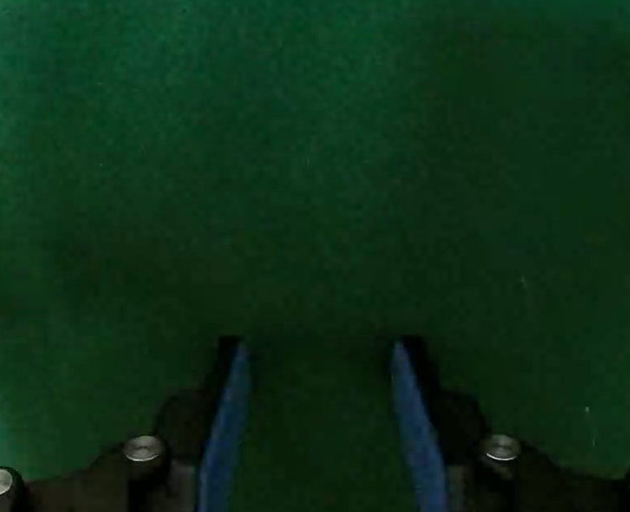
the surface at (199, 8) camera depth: 10.6 cm
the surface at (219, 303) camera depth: 11.7 cm
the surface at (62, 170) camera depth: 11.5 cm
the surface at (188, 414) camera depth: 8.7 cm
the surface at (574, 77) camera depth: 10.3 cm
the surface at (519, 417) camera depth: 11.8 cm
